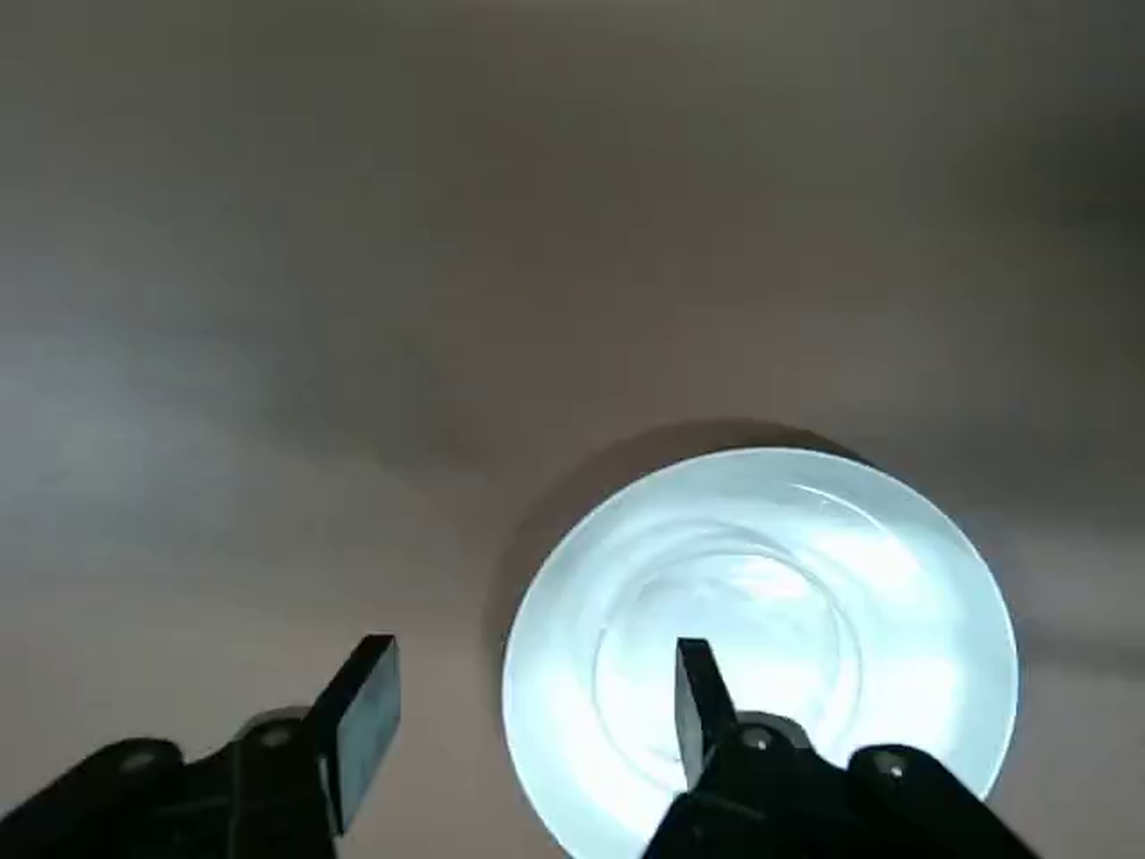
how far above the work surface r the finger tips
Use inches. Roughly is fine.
about 4 inches
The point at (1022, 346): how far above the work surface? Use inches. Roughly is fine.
about 0 inches
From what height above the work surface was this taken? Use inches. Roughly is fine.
about 10 inches
